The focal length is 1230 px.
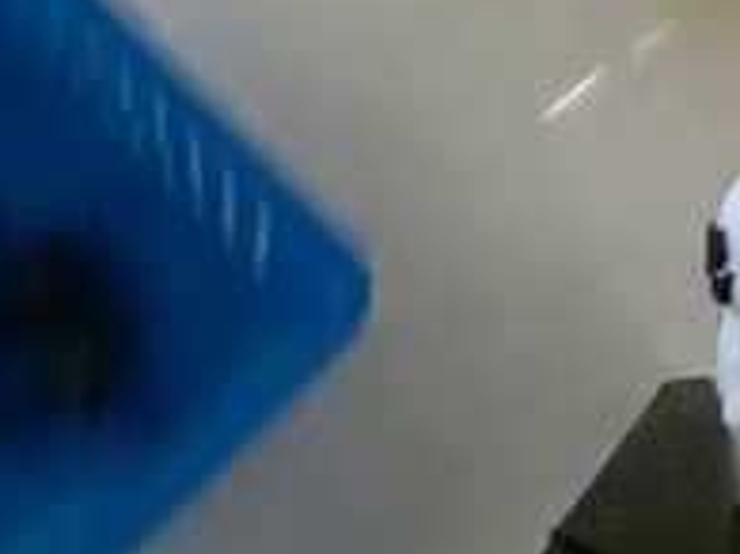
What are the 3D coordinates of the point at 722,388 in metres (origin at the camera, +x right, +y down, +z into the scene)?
(0.028, 0.009, 0.096)

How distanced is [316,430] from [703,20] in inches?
4.17

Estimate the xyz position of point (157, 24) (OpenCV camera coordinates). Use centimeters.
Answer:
(-3.7, -4.6, 23.5)

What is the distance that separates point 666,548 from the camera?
73mm

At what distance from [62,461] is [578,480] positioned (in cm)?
8.8

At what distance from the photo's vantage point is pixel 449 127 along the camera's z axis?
9.10 inches

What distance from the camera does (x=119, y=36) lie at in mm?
178

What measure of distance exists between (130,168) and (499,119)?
0.07 meters

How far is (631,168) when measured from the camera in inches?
9.04

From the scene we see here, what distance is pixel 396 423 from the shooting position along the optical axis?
0.746ft

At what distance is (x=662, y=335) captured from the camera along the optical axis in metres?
0.23

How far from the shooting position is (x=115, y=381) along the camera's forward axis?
0.22 meters

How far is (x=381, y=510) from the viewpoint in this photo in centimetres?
22.6

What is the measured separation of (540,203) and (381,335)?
3.8 centimetres

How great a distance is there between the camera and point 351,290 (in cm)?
17.0

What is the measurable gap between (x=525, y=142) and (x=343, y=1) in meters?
0.04

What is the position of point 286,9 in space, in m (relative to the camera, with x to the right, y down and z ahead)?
(-0.014, -0.049, 0.234)
